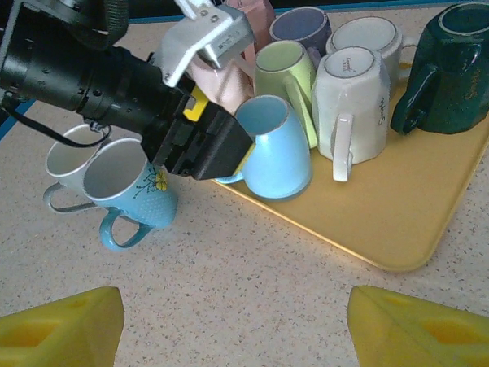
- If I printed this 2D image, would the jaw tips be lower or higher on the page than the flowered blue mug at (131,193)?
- In the 2D image, the jaw tips appear lower than the flowered blue mug at (131,193).
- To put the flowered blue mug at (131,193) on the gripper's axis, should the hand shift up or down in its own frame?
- It's down.
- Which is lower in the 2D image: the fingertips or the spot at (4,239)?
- The fingertips are lower in the 2D image.
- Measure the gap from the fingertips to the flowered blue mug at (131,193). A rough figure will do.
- 25 cm away.
